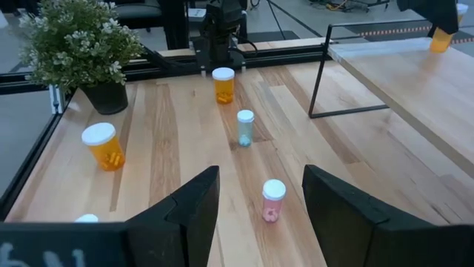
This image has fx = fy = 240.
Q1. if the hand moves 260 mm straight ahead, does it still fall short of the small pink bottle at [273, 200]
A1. no

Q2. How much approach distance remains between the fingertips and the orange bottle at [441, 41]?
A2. 28.8 cm

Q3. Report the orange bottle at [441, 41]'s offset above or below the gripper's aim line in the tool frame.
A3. up 6.2 cm

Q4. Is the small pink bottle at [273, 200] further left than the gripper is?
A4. no

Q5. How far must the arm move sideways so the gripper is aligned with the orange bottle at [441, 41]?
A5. right 29.0 cm

